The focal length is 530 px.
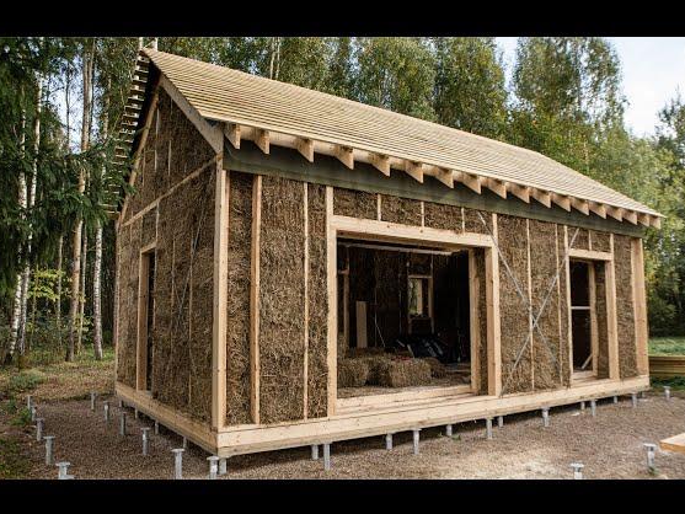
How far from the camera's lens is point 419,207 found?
300 inches

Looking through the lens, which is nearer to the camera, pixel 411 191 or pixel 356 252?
pixel 411 191

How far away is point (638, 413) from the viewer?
376 inches

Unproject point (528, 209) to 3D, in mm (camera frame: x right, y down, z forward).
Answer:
(3186, -812, 9044)

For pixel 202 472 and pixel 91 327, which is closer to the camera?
pixel 202 472

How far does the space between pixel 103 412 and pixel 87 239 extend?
1268 cm

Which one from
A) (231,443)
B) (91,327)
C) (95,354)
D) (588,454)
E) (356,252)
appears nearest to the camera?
(231,443)

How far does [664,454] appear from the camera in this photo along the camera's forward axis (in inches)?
271

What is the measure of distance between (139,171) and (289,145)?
16.2 feet

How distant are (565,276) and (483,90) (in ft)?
59.6

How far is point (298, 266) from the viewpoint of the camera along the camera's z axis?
629 centimetres

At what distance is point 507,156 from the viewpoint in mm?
11174

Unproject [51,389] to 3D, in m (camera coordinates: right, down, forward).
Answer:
(-6.57, 2.98, 11.80)

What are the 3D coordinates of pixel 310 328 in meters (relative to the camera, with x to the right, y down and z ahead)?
(-0.38, 0.86, 6.31)

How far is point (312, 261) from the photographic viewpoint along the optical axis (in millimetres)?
6424

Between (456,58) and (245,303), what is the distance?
23.1 metres

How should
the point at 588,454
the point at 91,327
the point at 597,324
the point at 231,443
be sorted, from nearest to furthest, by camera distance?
the point at 231,443 → the point at 588,454 → the point at 597,324 → the point at 91,327

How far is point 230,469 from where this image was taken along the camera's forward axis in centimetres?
588

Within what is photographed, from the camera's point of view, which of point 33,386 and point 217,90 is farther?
point 33,386

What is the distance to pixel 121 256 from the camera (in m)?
10.9

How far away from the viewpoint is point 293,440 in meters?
6.01

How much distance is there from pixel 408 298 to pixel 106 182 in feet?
29.2

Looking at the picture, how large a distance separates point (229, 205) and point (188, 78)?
8.51 feet
